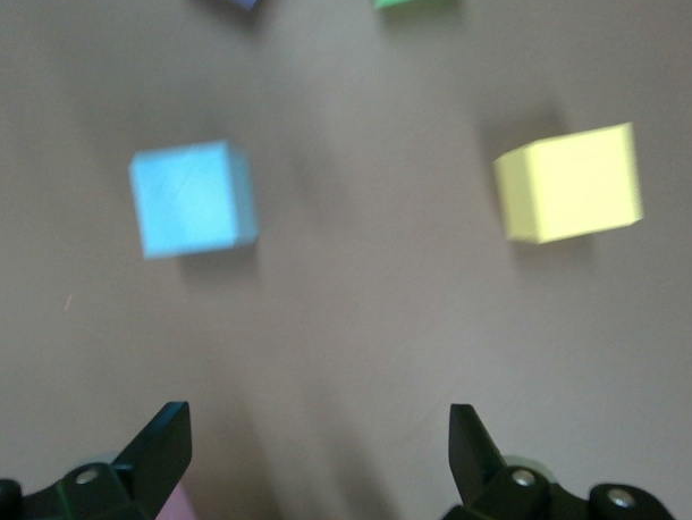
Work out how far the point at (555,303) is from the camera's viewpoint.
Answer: Around 0.338 m
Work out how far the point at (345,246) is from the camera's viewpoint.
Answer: Around 0.337 m
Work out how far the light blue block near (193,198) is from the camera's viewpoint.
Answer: Around 0.276 m
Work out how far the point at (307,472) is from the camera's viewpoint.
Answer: Around 0.353 m
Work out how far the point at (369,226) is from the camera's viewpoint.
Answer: Around 0.335 m
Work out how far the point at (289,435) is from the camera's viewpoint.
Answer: Around 0.351 m
